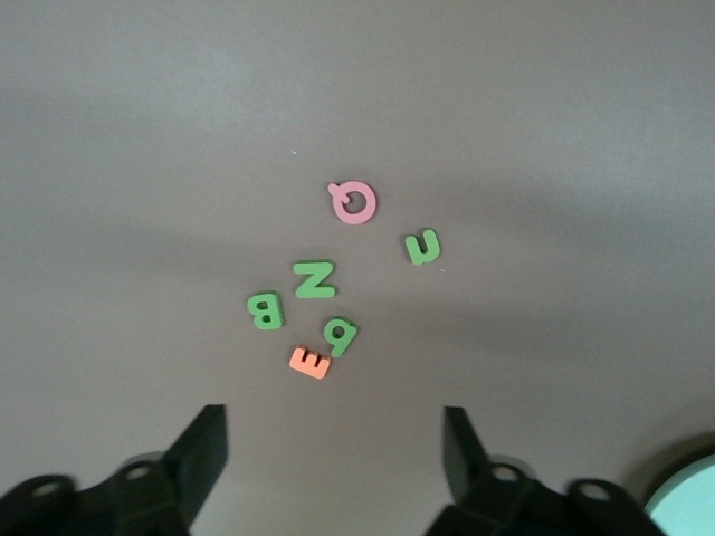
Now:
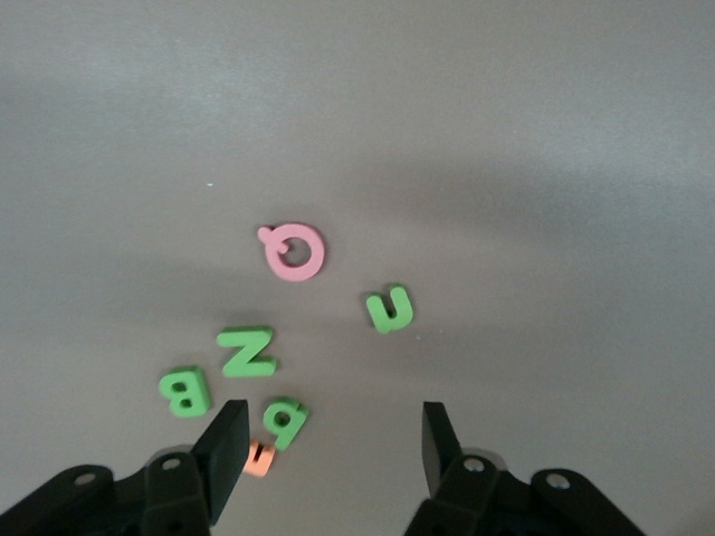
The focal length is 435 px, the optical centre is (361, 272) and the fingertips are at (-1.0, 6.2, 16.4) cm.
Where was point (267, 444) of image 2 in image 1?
[324, 355]
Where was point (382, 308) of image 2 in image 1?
[417, 246]
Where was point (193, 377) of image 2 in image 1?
[273, 298]
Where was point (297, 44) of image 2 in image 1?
[363, 51]
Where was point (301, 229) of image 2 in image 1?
[360, 185]
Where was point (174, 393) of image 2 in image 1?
[258, 310]
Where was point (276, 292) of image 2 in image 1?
[338, 232]
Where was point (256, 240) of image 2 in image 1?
[326, 193]
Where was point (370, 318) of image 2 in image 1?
[408, 254]
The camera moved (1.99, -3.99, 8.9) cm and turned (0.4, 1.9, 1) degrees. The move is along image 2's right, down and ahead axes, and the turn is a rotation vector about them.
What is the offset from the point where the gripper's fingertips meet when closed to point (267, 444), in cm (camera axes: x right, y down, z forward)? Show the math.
Same point in image 1: (324, 355)
Lens distortion: small
With the camera's turn undone = (324, 355) rotated by (-0.4, -1.9, -1) degrees = (311, 359)
Shift in y = 359 - 444 = -85 px
Pixels from centre = 359 - 272 = 87 px
Depth = (focal length × move down - pixels from centre × move ahead) / shift = (435 × (-3.99) - 87 × 8.9) / (-85) = (-1735.65 - 774.3) / (-85) = -2509.95 / (-85) = 29.5 cm
Right of the camera = (x - centre x) × depth / focal length = (267 - 361) × 29.5 / 435 = -6.4 cm
Down from the camera = (y - centre y) × depth / focal length = (444 - 272) × 29.5 / 435 = 11.7 cm
From the fingertips = (right, down, depth) - fingertips = (-6.4, 11.7, 29.5) - (-1.0, 6.2, 16.4) = (-5.4, 5.5, 13.1) cm
Between the fingers? no
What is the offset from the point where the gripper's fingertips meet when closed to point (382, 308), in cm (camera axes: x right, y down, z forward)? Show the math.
Same point in image 1: (417, 246)
Lens distortion: small
With the camera's turn undone = (417, 246) rotated by (-0.4, -1.9, -1) degrees = (402, 248)
Shift in y = 248 - 308 = -60 px
Pixels from centre = 248 - 272 = -24 px
Depth = (focal length × move down - pixels from centre × move ahead) / shift = (435 × (-3.99) - (-24) × 8.9) / (-60) = (-1735.65 - (-213.6)) / (-60) = -1522.05 / (-60) = 25.4 cm
Right of the camera = (x - centre x) × depth / focal length = (382 - 361) × 25.4 / 435 = 1.2 cm
Down from the camera = (y - centre y) × depth / focal length = (308 - 272) × 25.4 / 435 = 2.1 cm
From the fingertips = (right, down, depth) - fingertips = (1.2, 2.1, 25.4) - (-1.0, 6.2, 16.4) = (2.2, -4.1, 9.0) cm
Between the fingers? no
